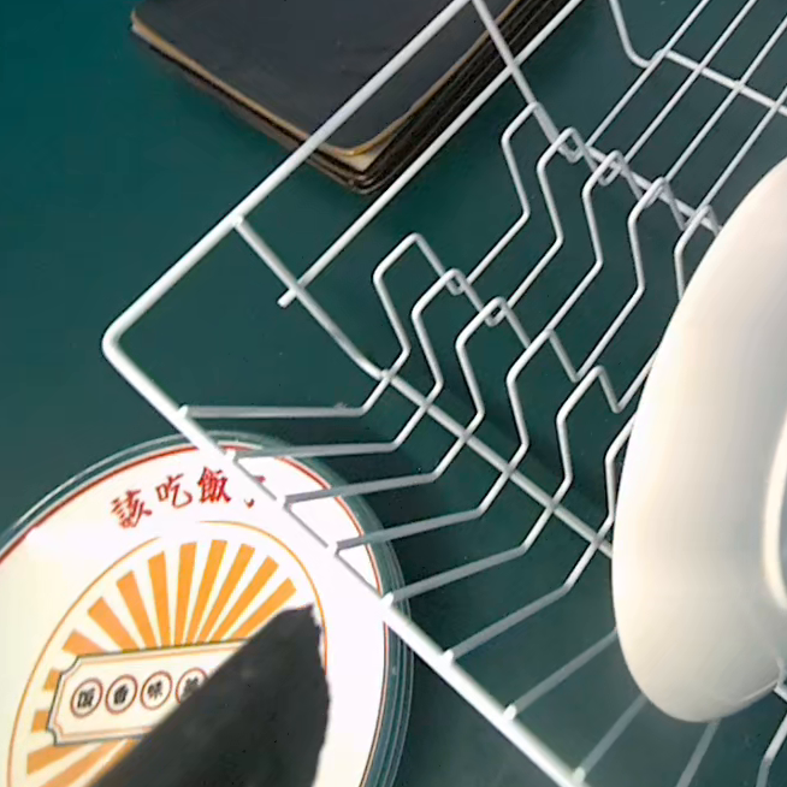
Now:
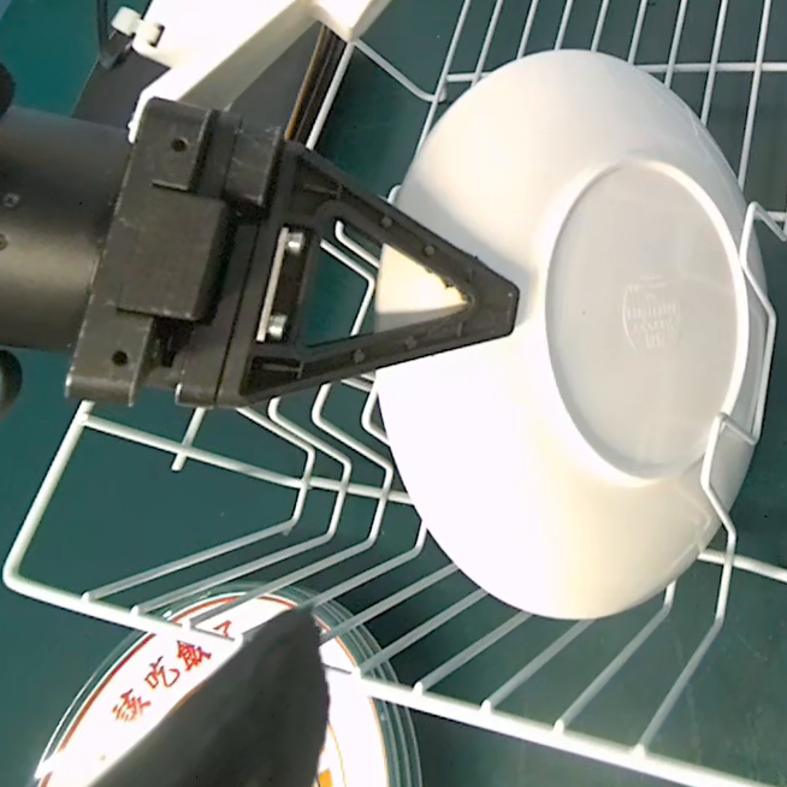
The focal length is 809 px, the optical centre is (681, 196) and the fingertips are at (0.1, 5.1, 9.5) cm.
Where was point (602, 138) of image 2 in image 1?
out of view
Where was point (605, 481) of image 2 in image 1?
[772, 596]
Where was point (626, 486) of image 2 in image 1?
[784, 610]
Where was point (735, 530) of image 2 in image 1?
out of view
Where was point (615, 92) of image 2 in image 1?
out of view
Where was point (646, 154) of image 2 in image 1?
out of view
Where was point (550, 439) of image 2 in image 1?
[758, 537]
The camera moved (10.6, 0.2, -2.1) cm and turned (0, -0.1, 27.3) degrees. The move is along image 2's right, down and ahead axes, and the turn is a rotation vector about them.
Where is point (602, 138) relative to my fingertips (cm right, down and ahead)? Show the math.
In image 1: out of view, so can't triangulate
Depth by eye ≈ 30.4 cm
Right of the camera ≈ -3.0 cm
Down from the camera ≈ -2.0 cm
Offset = (right, down, depth) - fingertips = (-3.0, -2.0, 30.4) - (0.1, 5.1, 9.5) = (-3.1, -7.1, 20.9) cm
Is that point where the fingertips would close? no
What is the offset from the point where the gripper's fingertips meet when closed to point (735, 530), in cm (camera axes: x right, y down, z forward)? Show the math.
In image 1: out of view, so can't triangulate
Depth by eye ≈ 34.1 cm
Right of the camera ≈ 2.3 cm
Down from the camera ≈ 13.1 cm
Offset = (right, down, depth) - fingertips = (2.3, 13.1, 34.1) - (0.1, 5.1, 9.5) = (2.2, 8.0, 24.6) cm
Is that point where the fingertips would close? no
